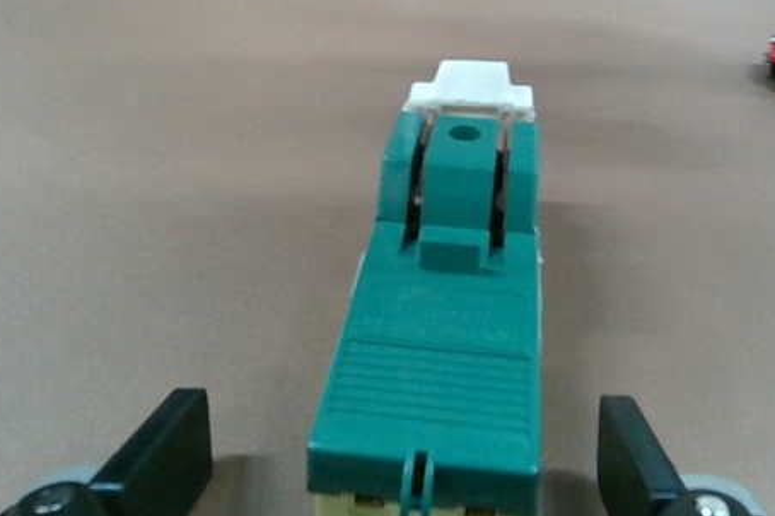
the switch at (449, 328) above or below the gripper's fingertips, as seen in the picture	above
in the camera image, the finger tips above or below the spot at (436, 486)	above
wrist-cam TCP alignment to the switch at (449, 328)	right: 1.2 cm, up: 3.3 cm
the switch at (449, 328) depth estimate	14.2 cm
